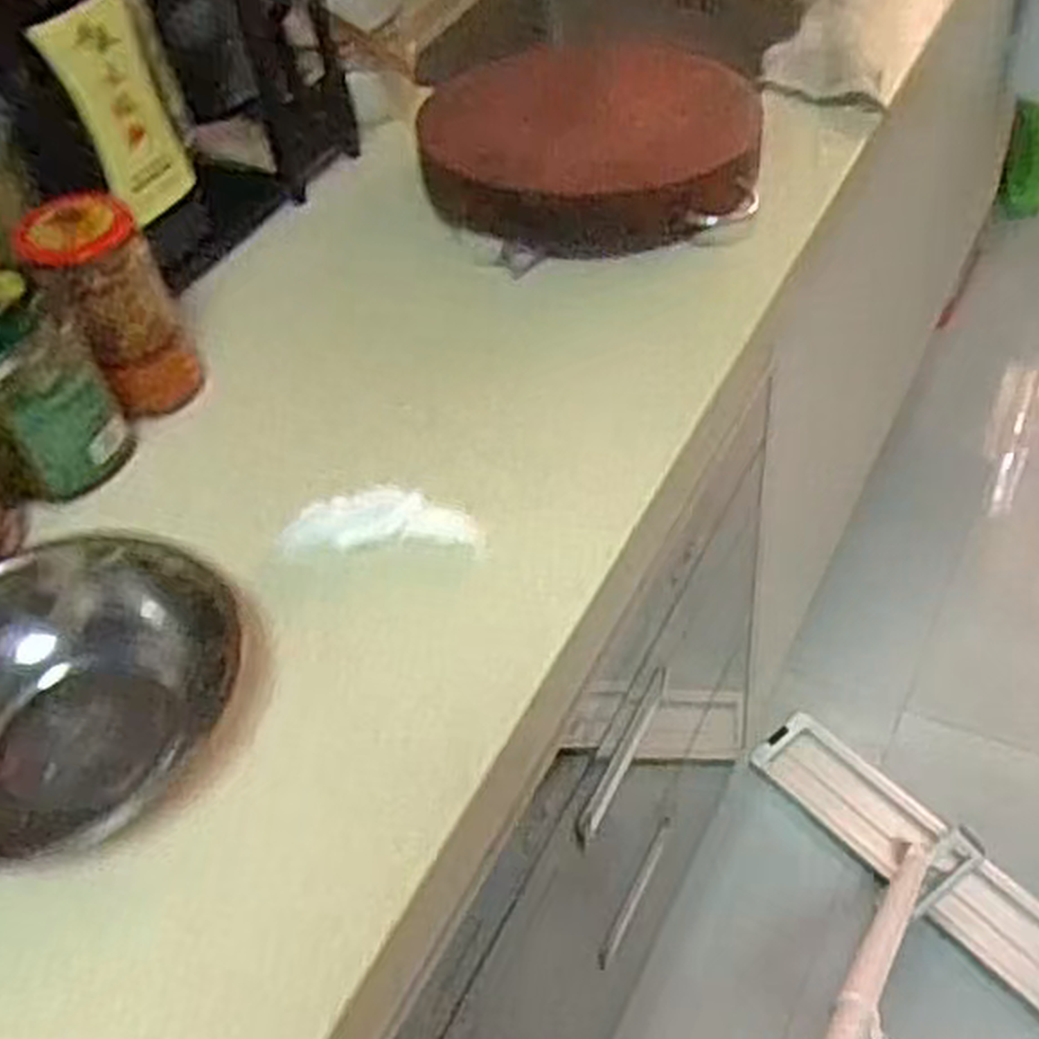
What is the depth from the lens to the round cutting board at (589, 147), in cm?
86.8
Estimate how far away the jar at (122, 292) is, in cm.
67.5
